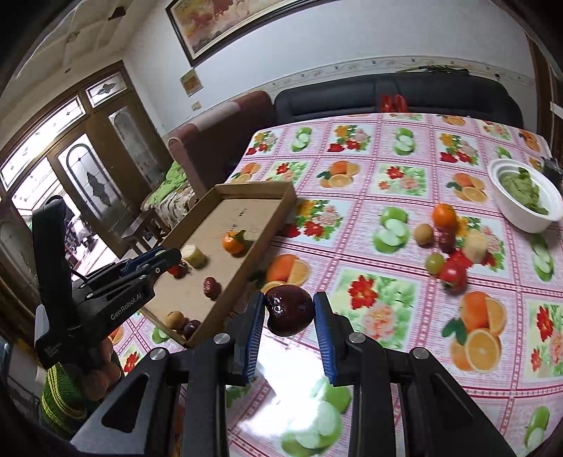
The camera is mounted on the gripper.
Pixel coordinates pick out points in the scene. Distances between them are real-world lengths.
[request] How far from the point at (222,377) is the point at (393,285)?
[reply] Roughly 20.8 cm
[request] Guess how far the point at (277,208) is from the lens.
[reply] Roughly 32.3 cm
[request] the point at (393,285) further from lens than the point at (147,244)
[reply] No
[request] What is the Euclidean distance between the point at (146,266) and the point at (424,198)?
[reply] Roughly 36.8 cm
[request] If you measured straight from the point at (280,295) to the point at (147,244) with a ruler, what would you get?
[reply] Roughly 195.4 cm
